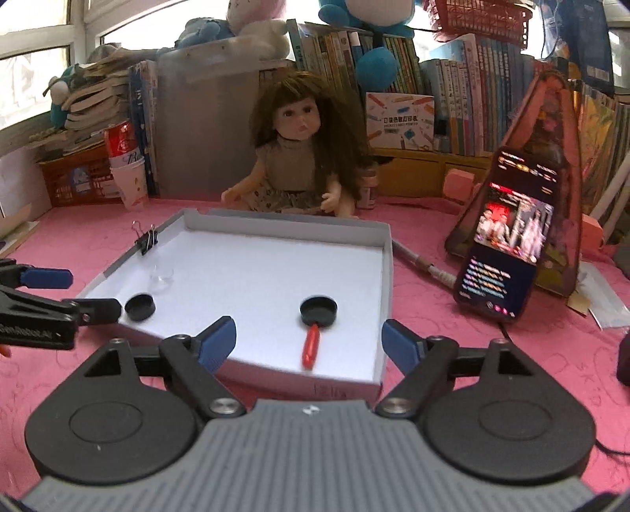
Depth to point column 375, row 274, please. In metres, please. Approximately 0.321 metres
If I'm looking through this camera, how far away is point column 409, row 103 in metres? Approximately 0.425 metres
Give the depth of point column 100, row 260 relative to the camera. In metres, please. Approximately 0.361 metres
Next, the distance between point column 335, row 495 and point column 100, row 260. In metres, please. Approximately 0.459 metres
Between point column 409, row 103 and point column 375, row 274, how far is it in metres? Approximately 0.304 metres
